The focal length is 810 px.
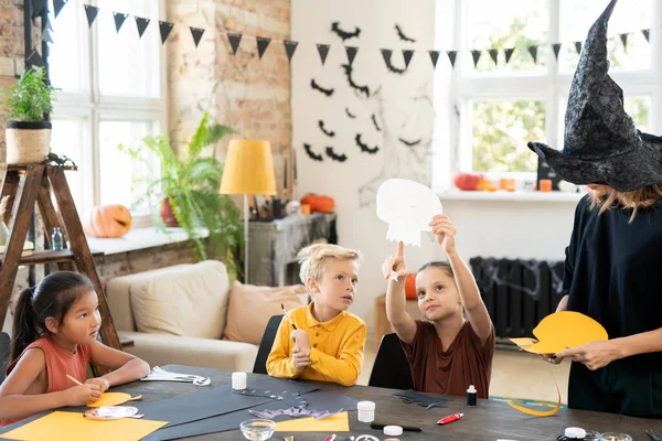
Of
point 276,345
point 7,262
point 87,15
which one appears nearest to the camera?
point 276,345

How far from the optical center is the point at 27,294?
2553 millimetres

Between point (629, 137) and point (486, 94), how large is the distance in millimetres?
4016

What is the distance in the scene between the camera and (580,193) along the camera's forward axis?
17.9ft

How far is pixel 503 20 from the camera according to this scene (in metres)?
5.75

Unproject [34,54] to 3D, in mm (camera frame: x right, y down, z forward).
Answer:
(-1331, -746, 3654)

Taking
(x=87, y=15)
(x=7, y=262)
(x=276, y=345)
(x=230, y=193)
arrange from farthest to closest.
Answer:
(x=230, y=193) → (x=87, y=15) → (x=7, y=262) → (x=276, y=345)

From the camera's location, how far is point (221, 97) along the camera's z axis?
17.1 ft

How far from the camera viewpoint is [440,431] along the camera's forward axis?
2.02 metres

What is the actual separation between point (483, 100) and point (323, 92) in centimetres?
116

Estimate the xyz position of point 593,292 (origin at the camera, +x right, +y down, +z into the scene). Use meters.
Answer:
(0.69, 0.19, 2.14)

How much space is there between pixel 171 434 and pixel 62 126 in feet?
9.33

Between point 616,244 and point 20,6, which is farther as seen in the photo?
point 20,6

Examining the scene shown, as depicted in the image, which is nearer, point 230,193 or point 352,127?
point 230,193

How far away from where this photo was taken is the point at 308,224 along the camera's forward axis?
5645 millimetres

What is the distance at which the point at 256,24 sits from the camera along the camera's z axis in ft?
18.2

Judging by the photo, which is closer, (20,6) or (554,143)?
(20,6)

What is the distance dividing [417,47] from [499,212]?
129 centimetres

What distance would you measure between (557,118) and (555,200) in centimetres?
64

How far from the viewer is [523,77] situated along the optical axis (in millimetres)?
5750

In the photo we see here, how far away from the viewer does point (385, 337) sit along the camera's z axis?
2.75 meters

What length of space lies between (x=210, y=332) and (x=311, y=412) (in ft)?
7.31

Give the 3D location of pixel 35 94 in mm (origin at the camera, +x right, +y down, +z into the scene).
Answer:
(-1221, -523, 3365)
